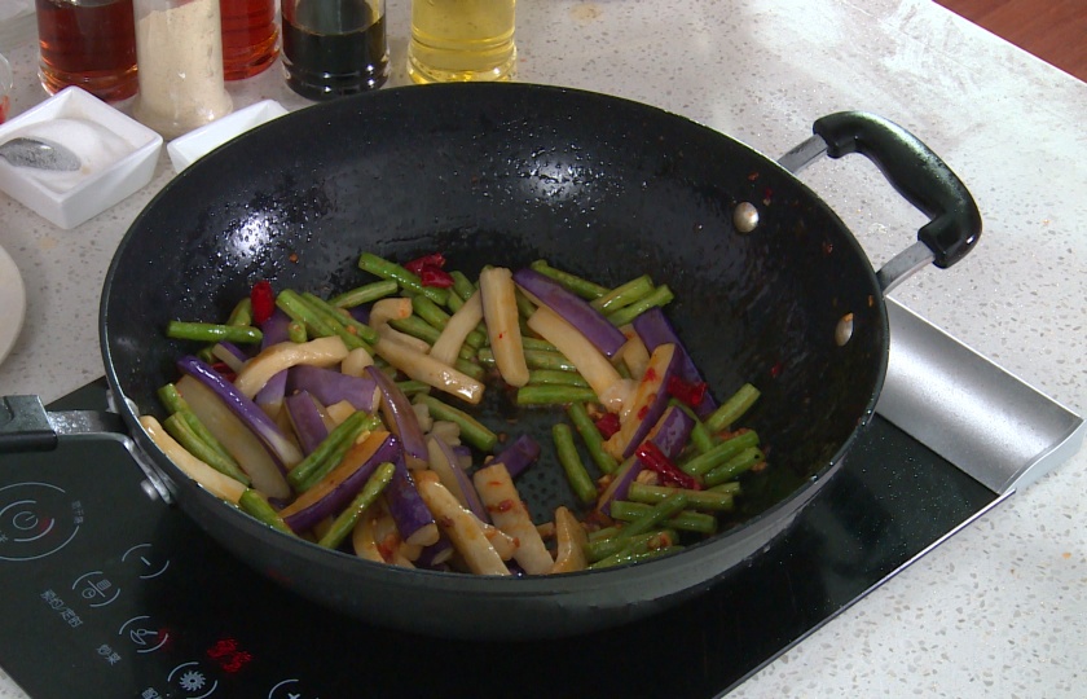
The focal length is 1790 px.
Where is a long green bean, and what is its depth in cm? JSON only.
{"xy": [214, 332], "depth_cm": 81.6}
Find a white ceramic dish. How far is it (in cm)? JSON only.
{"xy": [220, 132], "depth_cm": 91.5}
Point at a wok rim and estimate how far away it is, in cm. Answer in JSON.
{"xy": [513, 581], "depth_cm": 64.4}
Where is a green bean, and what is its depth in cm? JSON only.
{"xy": [692, 496], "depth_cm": 78.5}
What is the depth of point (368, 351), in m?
0.856
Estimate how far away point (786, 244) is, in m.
0.848
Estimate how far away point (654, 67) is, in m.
1.035
